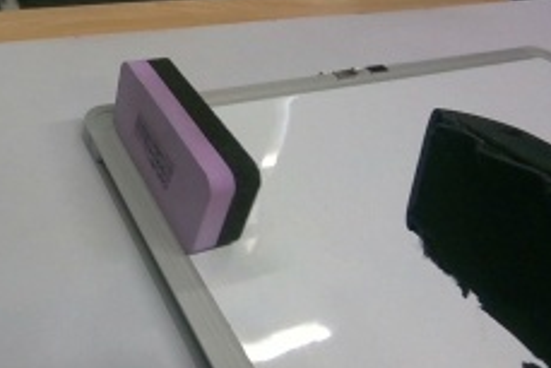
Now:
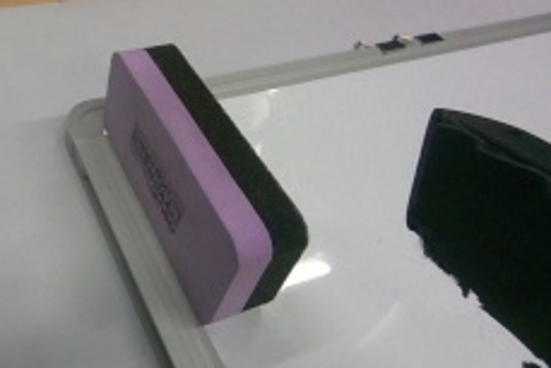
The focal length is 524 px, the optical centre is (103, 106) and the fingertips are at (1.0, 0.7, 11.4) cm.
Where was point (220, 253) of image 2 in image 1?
[198, 190]
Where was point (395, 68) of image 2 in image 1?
[349, 90]
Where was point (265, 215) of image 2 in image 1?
[231, 163]
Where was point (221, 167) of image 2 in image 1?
[200, 134]
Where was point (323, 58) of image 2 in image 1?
[291, 81]
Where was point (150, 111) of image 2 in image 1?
[149, 100]
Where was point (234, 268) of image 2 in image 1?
[207, 199]
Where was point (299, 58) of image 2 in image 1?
[271, 83]
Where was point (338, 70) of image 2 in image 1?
[301, 90]
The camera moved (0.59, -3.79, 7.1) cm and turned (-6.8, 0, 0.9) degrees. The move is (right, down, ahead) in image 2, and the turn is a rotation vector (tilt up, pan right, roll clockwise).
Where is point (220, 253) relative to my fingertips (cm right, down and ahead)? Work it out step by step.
Match in image 1: (198, 190)
Lens distortion: small
Corrected for the turn = (198, 190) rotated by (6.8, 0, -0.9) degrees = (198, 126)
Shift in y = 126 - 253 = -127 px
Pixels from centre = 126 - 106 = 20 px
Depth = (focal length * move down - pixels from centre * move ahead) / shift = (524 * (-3.79) - 20 * 7.1) / (-127) = (-1985.96 - 142) / (-127) = -2127.96 / (-127) = 16.8 cm
Right of the camera = (x - centre x) * depth / focal length = (220 - 103) * 16.8 / 524 = 3.8 cm
Down from the camera = (y - centre y) * depth / focal length = (253 - 106) * 16.8 / 524 = 4.7 cm
From the fingertips = (right, down, depth) - fingertips = (3.8, 4.7, 16.8) - (1.0, 0.7, 11.4) = (2.8, 4.0, 5.4) cm
Between the fingers? no
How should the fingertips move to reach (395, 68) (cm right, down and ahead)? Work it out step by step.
Match in image 1: (349, 90)
Lens distortion: small
Corrected for the turn = (349, 90) rotated by (6.8, 0, -0.9) degrees = (351, 23)
Shift in y = 23 - 68 = -45 px
Pixels from centre = 23 - 106 = -83 px
Depth = (focal length * move down - pixels from centre * move ahead) / shift = (524 * (-3.79) - (-83) * 7.1) / (-45) = (-1985.96 - (-589.3)) / (-45) = -1396.66 / (-45) = 31.0 cm
Right of the camera ≈ 17.4 cm
Down from the camera ≈ -2.3 cm
From the fingertips = (right, down, depth) - fingertips = (17.4, -2.3, 31.0) - (1.0, 0.7, 11.4) = (16.4, -3.0, 19.6) cm
Between the fingers? no
